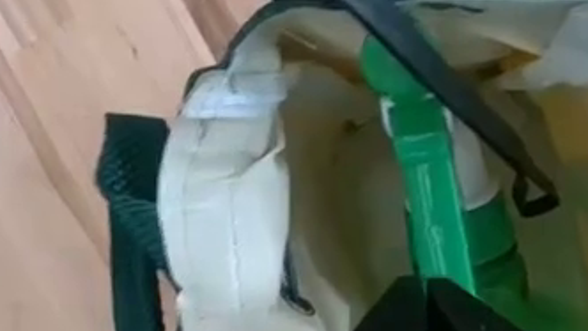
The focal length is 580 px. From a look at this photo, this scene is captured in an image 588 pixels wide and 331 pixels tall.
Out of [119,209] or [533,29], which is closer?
[533,29]

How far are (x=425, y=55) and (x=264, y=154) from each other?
0.04 metres

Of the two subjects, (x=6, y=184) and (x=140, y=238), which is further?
(x=6, y=184)

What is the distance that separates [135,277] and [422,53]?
0.291 feet

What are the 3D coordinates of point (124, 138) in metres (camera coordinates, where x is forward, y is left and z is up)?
(0.142, 0.039, 0.006)

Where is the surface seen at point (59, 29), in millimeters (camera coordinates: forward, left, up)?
(283, 105, 62)

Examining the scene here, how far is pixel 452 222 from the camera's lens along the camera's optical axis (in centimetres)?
11.6

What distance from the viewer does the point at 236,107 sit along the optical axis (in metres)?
0.12

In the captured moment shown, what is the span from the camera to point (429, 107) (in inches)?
4.49

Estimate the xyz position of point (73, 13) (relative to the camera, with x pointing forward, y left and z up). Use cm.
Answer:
(28.0, 9.8, 6.8)

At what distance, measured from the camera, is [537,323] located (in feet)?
0.54

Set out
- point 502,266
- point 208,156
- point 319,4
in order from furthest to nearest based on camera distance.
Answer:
point 502,266 > point 208,156 > point 319,4

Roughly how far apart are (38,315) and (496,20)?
0.27m

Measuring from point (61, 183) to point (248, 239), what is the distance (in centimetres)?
18.6

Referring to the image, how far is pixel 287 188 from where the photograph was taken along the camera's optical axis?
132mm

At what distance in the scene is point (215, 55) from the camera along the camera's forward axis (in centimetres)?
26.2

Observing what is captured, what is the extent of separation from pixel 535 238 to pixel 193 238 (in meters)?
0.10

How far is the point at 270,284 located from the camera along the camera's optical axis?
0.13 metres

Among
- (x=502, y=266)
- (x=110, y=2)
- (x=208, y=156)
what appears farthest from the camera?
(x=110, y=2)

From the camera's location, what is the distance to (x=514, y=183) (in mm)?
153

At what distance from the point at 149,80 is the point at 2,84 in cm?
7.4

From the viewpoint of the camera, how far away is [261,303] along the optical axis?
0.13 metres

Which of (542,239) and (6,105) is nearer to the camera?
(542,239)
